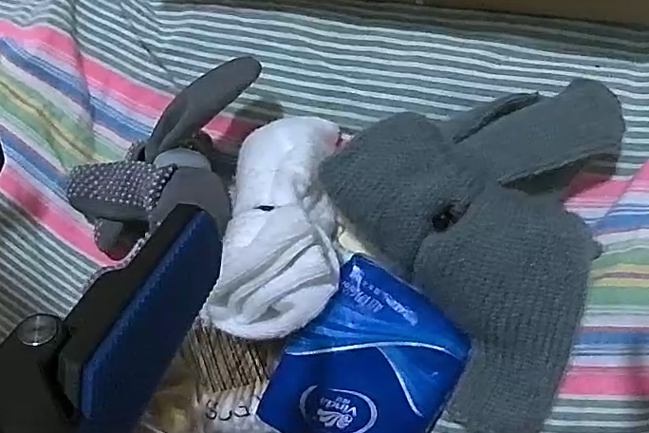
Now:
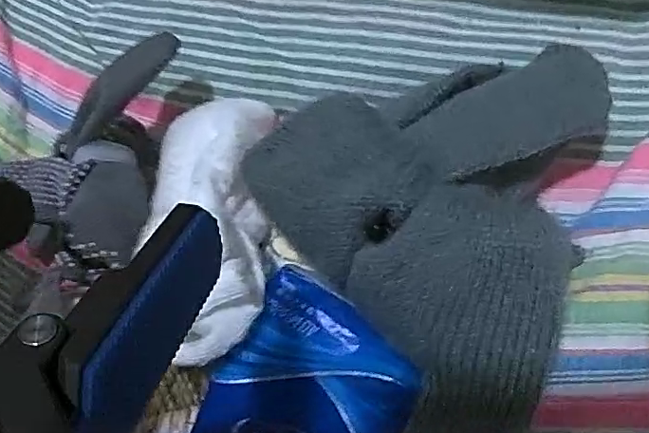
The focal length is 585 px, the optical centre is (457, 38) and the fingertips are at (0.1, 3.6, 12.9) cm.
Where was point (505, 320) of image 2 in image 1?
[542, 295]
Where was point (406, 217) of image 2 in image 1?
[465, 210]
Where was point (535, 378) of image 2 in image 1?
[565, 346]
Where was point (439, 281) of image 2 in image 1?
[492, 261]
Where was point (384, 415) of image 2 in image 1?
[435, 381]
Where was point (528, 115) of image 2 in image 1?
[558, 135]
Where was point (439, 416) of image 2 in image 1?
[485, 377]
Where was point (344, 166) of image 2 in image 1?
[414, 169]
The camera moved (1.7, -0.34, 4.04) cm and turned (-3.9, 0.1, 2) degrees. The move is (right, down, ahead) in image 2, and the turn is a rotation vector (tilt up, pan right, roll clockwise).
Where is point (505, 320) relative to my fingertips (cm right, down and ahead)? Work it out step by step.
Same point in image 1: (542, 295)
Lens distortion: noticeable, but triangulation still works here
Corrected for the turn = (542, 295) rotated by (3.9, -0.1, -2) degrees = (547, 246)
Parallax in y = 246 - 320 = -74 px
Pixels from centre = 246 - 38 = 208 px
Depth = (focal length * move down - pixels from centre * move ahead) / parallax = (585 * (-0.34) - 208 * 4.04) / (-74) = (-198.9 - 840.32) / (-74) = -1039.22 / (-74) = 14.0 cm
Right of the camera ≈ 1.3 cm
Down from the camera ≈ 7.3 cm
From the fingertips = (right, down, depth) - fingertips = (1.3, 7.3, 14.0) - (0.1, 3.6, 12.9) = (1.2, 3.7, 1.1) cm
Between the fingers? no
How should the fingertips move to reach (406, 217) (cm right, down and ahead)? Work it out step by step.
Same point in image 1: (465, 210)
Lens distortion: small
Corrected for the turn = (465, 210) rotated by (3.9, -0.1, -2) degrees = (469, 167)
Parallax in x = 469 - 406 = 63 px
Pixels from centre = 469 - 457 = 12 px
Depth = (focal length * move right - pixels from centre * move ahead) / parallax = (585 * 1.7 - 12 * 4.04) / 63 = (994.5 - 48.48) / 63 = 946.02 / 63 = 15.0 cm
Right of the camera = (x - centre x) * depth / focal length = (406 - 457) * 15.0 / 585 = -1.3 cm
Down from the camera = (y - centre y) * depth / focal length = (217 - 38) * 15.0 / 585 = 4.6 cm
From the fingertips = (right, down, depth) - fingertips = (-1.3, 4.6, 15.0) - (0.1, 3.6, 12.9) = (-1.4, 1.0, 2.1) cm
Between the fingers? no
